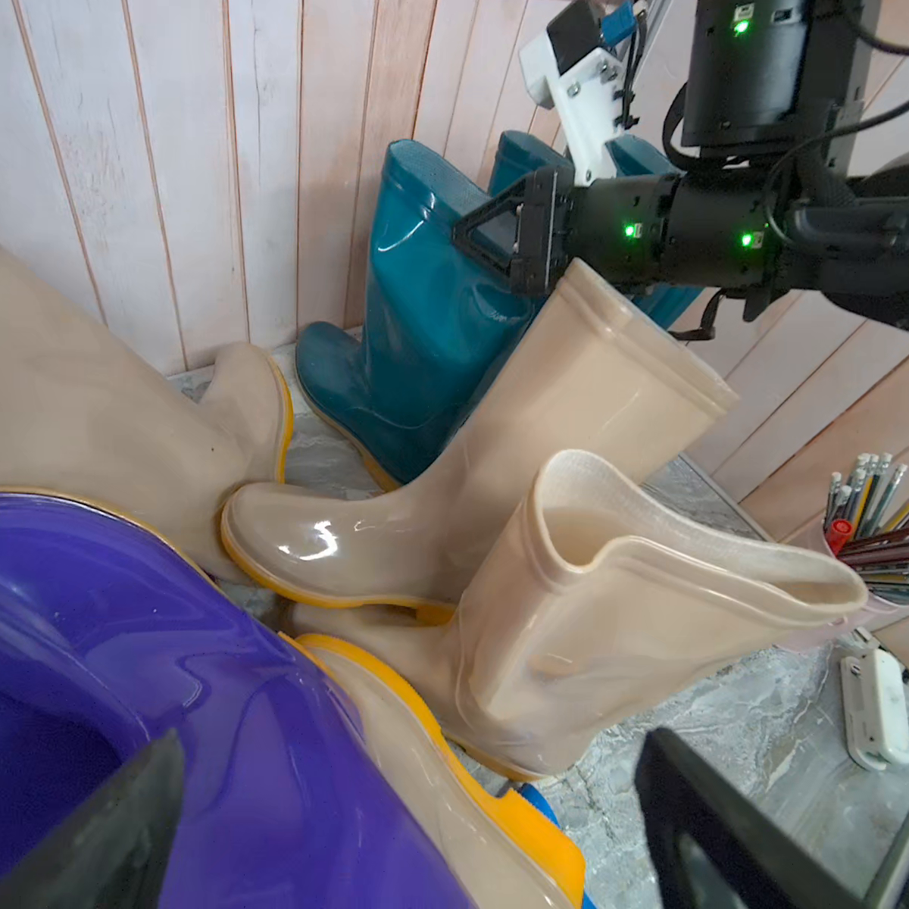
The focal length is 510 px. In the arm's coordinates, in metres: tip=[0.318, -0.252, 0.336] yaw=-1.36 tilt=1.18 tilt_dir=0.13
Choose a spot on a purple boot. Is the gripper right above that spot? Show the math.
Purple boot: at (49, 628)
Going straight down, the gripper lands at: (346, 835)
Error right in the image ≈ -0.125 m
Error up in the image ≈ 0.064 m
Image right, in the arm's axes = (cos(yaw), sin(yaw)) = (cos(-1.36), sin(-1.36)) = (0.209, -0.978)
Image up, in the arm's axes = (-sin(yaw), cos(yaw)) = (0.978, 0.209)
Move = error right * image right + error up * image up = -0.125 * (0.209, -0.978) + 0.064 * (0.978, 0.209) = (0.036, 0.136) m
Goal = tip + move = (0.318, -0.252) + (0.036, 0.136) = (0.354, -0.116) m
Length of the move = sqrt(0.036^2 + 0.136^2) = 0.141 m
Lined up (within 0.02 m)? 0.141 >= 0.02, so no
